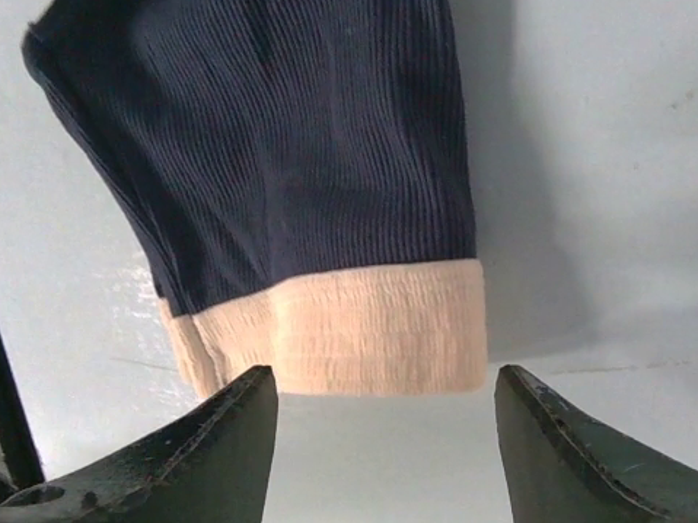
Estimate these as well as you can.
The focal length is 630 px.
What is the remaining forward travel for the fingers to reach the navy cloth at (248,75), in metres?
0.10 metres ahead.
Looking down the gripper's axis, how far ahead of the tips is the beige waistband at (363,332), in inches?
1 inch along the approach axis.
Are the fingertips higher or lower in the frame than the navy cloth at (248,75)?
In the frame, the fingertips appear lower than the navy cloth at (248,75).
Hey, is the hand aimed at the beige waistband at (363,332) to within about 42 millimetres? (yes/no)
Yes.
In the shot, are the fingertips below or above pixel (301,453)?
In the shot, the fingertips are above pixel (301,453).
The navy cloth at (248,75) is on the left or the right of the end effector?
Left, no doubt.
